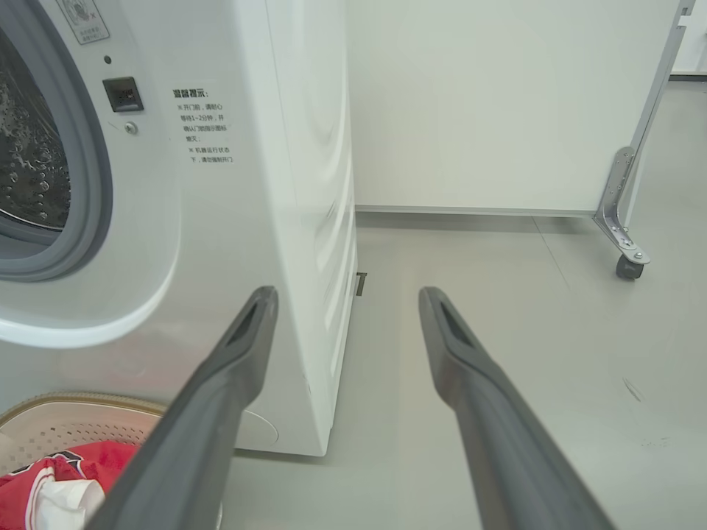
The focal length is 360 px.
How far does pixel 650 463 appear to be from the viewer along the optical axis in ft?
1.523

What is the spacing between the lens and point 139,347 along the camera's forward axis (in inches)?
13.83

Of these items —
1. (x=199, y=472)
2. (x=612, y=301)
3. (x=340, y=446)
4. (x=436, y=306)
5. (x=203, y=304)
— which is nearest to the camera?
(x=199, y=472)

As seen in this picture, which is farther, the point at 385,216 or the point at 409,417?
the point at 385,216

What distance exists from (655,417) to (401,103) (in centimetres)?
72.0

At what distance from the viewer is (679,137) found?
5.243ft

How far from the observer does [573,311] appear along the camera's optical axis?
718 mm

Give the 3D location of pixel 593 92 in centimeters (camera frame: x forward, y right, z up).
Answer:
(74.1, 46.9, 33.7)

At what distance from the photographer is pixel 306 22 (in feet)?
1.127

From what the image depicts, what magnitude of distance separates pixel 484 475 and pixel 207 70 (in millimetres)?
235

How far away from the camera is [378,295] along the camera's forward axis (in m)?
0.788

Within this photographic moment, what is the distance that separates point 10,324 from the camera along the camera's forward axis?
367 mm

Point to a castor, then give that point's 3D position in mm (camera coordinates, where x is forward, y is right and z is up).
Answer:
(628, 266), at (767, 570, -3)

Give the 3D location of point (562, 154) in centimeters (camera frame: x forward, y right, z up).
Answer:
(81.4, 44.9, 23.8)

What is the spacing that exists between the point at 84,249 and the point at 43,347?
0.152 metres

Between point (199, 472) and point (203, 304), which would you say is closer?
point (199, 472)

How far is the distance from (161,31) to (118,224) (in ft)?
0.538

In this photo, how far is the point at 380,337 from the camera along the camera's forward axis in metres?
0.684
